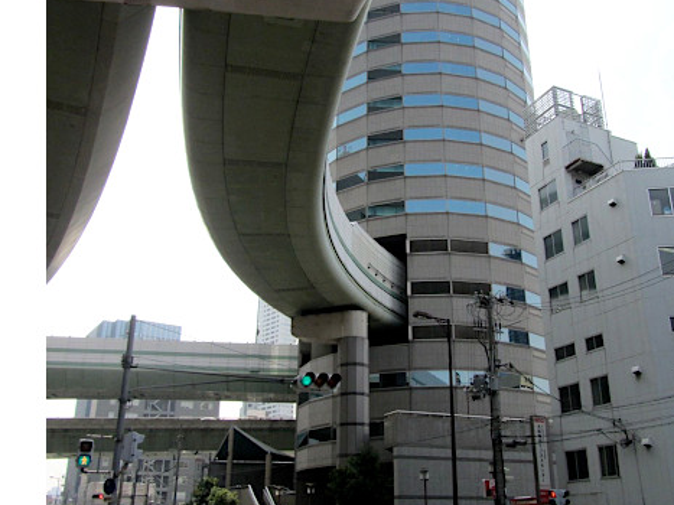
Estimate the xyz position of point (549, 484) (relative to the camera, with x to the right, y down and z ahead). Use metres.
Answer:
(10.19, 11.12, 32.81)

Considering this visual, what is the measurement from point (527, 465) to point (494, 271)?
14.9 meters

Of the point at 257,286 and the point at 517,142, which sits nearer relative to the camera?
the point at 257,286

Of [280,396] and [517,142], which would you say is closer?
[517,142]

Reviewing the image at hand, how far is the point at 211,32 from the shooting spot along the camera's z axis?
17969 millimetres

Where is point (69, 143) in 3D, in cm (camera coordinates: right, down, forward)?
(-765, -313, 2011)

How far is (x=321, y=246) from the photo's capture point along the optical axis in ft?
105

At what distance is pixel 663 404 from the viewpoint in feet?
115

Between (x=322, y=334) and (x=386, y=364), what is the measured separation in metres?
8.51

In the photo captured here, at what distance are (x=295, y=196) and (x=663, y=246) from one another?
76.7 ft

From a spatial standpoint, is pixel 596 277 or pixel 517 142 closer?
pixel 596 277

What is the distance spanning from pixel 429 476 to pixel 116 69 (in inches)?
1275

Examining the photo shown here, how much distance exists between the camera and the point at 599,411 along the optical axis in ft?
128

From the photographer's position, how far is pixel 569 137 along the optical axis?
163 feet

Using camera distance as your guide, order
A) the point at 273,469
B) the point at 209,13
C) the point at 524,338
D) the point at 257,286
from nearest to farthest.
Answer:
the point at 209,13 → the point at 257,286 → the point at 524,338 → the point at 273,469

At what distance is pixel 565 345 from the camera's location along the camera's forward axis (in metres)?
43.2

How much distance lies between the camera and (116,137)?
842 inches

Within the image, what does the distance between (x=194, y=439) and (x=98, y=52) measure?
60.1 meters

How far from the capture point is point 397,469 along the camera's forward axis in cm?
4137

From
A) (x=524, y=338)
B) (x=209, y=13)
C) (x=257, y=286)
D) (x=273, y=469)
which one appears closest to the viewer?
(x=209, y=13)

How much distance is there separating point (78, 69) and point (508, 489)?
3683cm

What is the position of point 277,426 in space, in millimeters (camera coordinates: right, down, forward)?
(-5903, 17456, 69909)

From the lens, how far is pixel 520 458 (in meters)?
44.8
